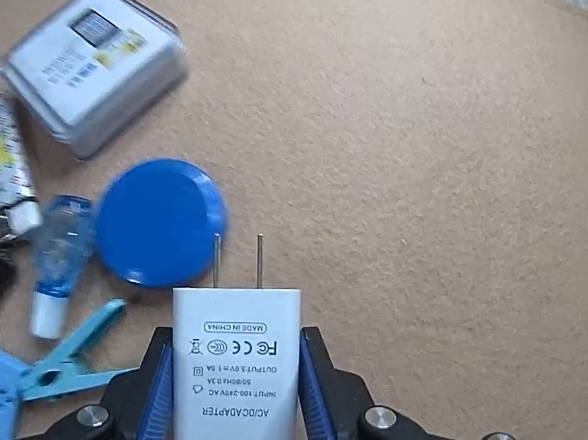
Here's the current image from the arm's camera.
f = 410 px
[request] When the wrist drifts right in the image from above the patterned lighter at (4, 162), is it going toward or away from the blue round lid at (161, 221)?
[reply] toward
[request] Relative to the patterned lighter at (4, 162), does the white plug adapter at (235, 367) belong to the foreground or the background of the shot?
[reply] the foreground
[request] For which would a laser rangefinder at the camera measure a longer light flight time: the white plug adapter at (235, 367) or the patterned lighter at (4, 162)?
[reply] the patterned lighter
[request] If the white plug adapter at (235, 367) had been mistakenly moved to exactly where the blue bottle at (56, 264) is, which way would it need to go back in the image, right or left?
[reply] right
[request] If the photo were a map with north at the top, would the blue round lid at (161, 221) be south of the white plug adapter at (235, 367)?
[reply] no
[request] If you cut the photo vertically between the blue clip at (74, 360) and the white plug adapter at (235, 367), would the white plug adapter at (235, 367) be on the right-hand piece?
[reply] yes
